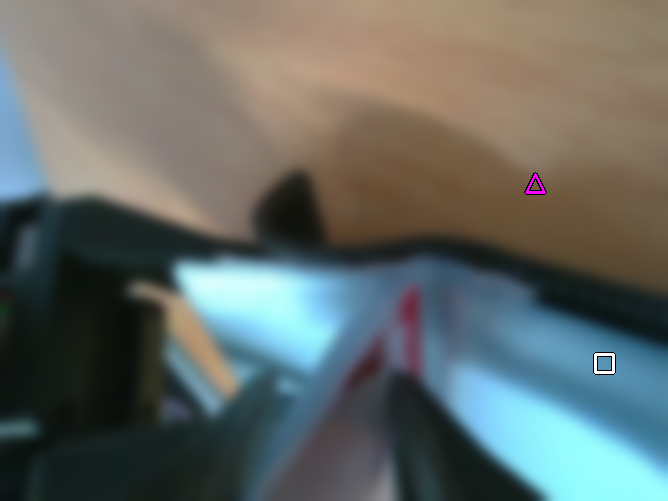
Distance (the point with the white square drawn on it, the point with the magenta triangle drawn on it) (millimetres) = 39
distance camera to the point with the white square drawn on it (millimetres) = 81
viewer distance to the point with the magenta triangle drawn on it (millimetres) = 89
